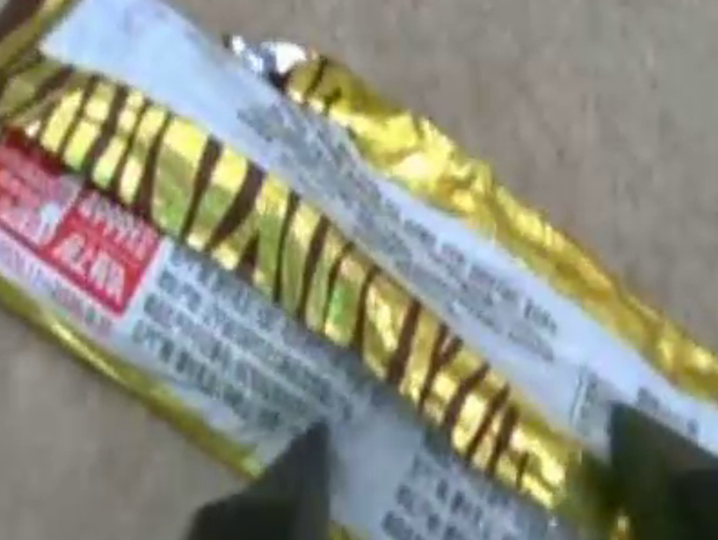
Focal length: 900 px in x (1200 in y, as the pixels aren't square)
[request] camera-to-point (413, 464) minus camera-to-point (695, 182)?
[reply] about -4.7 centimeters
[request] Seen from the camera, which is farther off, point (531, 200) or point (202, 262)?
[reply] point (531, 200)
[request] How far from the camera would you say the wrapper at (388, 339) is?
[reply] about 14.2 centimeters
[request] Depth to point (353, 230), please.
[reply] about 14.9 centimeters
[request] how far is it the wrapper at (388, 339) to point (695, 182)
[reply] about 8.3 centimeters
